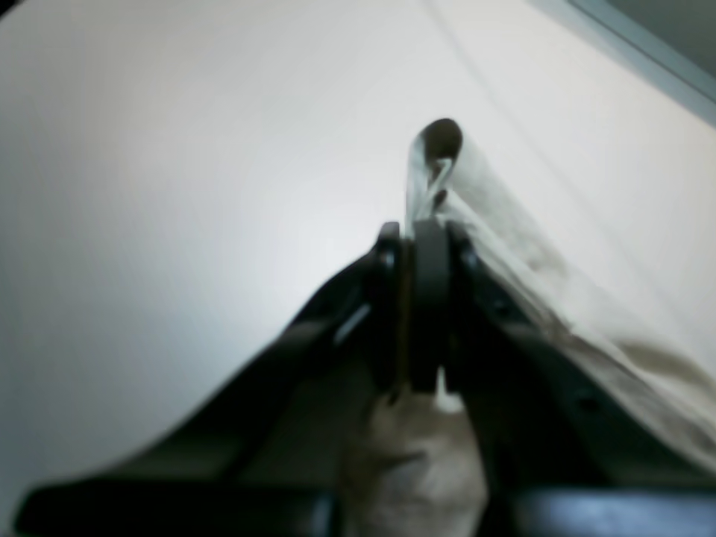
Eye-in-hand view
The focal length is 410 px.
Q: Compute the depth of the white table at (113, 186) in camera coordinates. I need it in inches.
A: 10.0 inches
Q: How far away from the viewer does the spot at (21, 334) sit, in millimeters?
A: 208 millimeters
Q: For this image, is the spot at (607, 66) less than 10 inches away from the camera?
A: No
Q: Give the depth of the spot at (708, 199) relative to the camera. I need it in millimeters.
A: 410 millimeters
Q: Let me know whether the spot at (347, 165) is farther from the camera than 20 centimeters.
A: Yes
